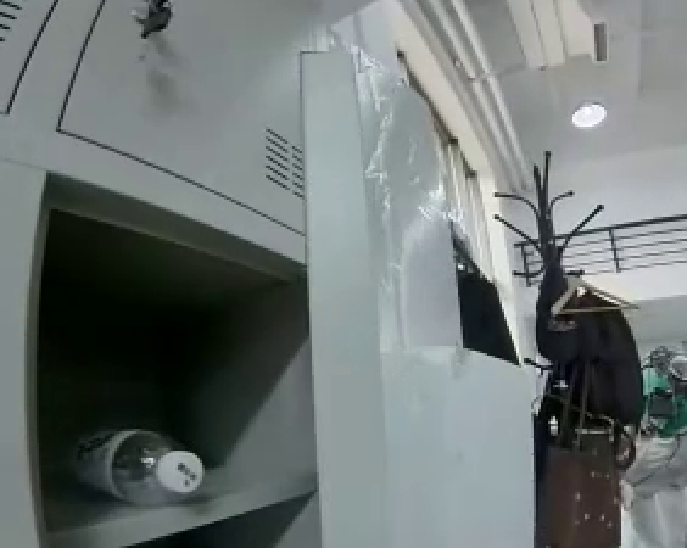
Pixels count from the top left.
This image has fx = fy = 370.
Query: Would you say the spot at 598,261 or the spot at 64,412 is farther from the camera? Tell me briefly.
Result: Farther: the spot at 598,261
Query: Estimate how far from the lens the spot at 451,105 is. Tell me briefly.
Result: Maybe 4.619m.
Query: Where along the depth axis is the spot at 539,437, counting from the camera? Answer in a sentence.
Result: It's about 0.961m away.
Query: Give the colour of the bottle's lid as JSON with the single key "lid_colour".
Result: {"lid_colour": "white"}
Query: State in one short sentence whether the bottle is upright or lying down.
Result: The bottle is lying on its side.
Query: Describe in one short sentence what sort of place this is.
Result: It is an indoor space with metal lockers, a coat stand and a high white ceiling.
